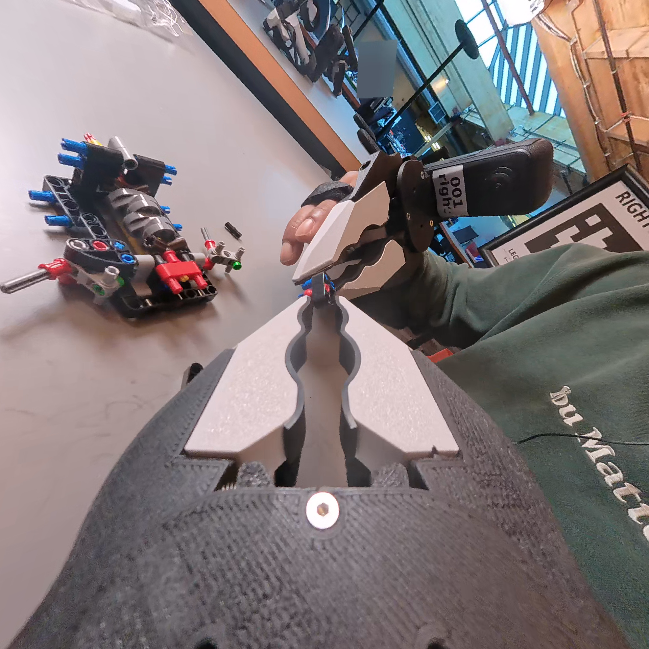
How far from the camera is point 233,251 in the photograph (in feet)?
0.77

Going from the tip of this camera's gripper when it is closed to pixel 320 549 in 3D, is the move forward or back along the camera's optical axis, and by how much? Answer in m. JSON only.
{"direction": "back", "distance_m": 0.107}

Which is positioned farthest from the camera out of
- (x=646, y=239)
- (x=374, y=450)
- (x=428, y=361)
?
(x=646, y=239)

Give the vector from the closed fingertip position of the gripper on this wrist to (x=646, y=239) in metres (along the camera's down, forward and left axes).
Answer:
(-0.155, 0.390, -0.643)

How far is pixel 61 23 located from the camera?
0.23 meters

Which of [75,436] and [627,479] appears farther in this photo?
[627,479]

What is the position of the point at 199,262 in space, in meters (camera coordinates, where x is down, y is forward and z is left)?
(-0.038, 0.166, 0.076)

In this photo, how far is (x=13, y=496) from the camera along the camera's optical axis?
89mm

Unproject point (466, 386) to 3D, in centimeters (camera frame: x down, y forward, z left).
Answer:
(7.1, 31.2, -16.3)

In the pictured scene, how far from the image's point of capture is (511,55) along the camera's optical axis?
452.0 cm

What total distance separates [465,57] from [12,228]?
6817 millimetres

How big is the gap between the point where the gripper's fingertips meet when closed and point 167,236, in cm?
9.5

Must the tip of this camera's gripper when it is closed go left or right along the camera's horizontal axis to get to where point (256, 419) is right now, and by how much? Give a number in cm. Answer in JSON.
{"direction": "left", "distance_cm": 1.8}

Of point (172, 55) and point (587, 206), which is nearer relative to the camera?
point (172, 55)

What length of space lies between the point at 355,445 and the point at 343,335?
4.2 cm

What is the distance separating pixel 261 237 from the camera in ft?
0.91

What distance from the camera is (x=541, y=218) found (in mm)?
658

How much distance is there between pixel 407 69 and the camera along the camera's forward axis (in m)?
4.57

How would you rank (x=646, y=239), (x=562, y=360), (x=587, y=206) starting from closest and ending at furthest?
1. (x=562, y=360)
2. (x=646, y=239)
3. (x=587, y=206)

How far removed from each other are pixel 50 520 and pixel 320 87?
1.05m

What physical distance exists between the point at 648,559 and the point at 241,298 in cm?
30.3

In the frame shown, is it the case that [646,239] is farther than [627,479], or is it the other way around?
[646,239]

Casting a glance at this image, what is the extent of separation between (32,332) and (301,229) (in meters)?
0.15

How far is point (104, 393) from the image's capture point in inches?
4.72

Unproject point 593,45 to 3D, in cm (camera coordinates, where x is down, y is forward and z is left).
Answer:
(-370.1, 361.6, -356.6)

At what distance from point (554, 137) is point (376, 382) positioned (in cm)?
665.1

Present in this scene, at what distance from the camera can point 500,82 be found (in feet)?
15.86
